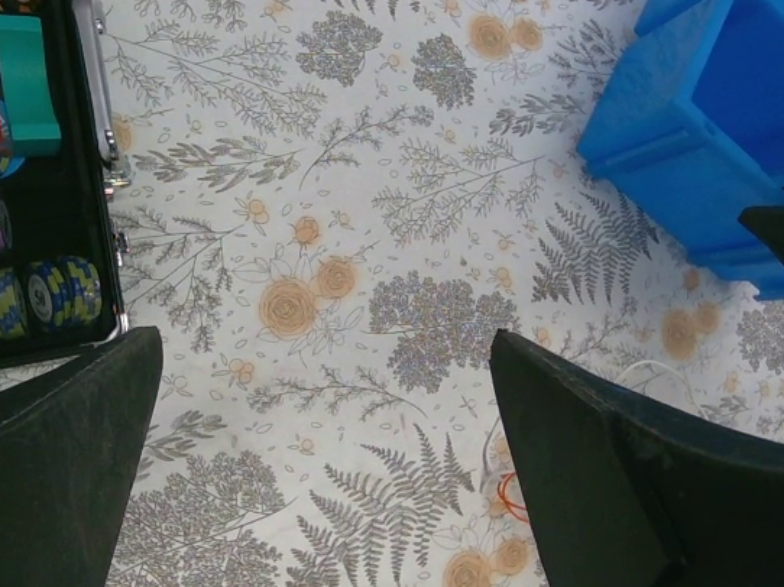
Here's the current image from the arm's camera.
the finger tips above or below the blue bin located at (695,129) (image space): below
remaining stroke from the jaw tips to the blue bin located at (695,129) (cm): 24.6
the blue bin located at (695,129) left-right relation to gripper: right
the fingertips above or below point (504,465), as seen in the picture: above
